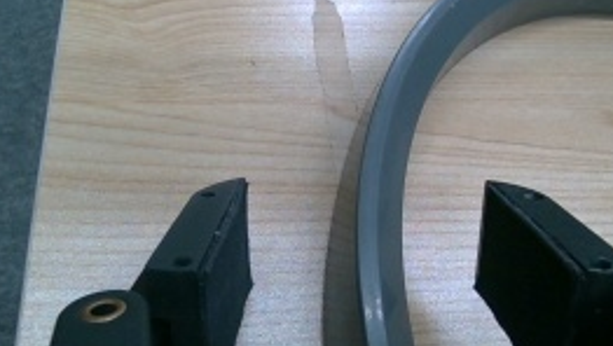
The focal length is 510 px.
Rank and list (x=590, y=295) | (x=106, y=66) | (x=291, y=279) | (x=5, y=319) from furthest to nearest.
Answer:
1. (x=5, y=319)
2. (x=106, y=66)
3. (x=291, y=279)
4. (x=590, y=295)

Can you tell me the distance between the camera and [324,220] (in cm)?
12.5

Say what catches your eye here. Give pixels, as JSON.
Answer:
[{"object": "stiff grey ring", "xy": [387, 199]}]

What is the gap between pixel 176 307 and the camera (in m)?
0.067

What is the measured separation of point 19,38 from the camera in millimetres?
954

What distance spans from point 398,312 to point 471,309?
0.129 feet

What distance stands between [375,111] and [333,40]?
0.184 ft

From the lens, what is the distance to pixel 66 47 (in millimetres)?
137

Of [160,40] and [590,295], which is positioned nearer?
[590,295]

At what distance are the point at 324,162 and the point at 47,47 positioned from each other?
977mm

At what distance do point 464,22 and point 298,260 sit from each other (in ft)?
0.278

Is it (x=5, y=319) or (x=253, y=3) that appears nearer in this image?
(x=253, y=3)

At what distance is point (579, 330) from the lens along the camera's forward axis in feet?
0.221

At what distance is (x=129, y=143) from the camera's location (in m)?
0.126

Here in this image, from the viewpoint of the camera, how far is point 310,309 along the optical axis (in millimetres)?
114

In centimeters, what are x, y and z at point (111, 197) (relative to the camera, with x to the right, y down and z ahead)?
(-4.5, 0.6, 11.8)

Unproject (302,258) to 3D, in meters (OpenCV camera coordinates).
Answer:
(-0.001, 0.020, 0.119)

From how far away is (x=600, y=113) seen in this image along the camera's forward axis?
16.0cm
